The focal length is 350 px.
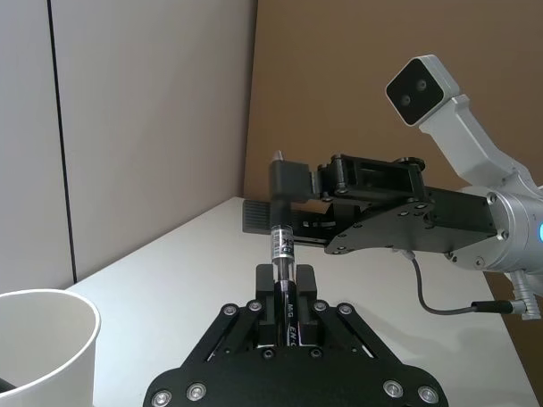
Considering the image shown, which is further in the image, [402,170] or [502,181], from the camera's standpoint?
[502,181]

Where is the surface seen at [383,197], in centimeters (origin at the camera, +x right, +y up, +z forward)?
(5.4, 0.3, 16.9)

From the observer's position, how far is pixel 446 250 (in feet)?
0.795

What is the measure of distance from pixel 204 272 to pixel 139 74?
28.6 cm

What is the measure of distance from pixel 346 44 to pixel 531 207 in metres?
0.533

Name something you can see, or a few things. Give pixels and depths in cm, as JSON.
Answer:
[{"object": "black pen", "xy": [281, 245], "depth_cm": 17.0}]

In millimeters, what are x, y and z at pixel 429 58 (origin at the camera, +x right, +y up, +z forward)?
(123, 114, 272)

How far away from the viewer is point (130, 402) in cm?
28.7

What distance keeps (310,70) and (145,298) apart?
0.524 meters

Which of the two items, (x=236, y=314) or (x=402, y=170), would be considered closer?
(x=236, y=314)

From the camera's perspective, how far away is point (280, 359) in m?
0.117

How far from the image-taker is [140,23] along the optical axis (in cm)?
45.4

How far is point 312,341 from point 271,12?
2.302 feet

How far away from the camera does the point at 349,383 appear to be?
0.350ft

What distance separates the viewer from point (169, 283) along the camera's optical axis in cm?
46.0

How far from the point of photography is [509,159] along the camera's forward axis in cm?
26.6

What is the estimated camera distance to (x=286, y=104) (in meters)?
0.737

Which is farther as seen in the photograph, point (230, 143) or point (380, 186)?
point (230, 143)
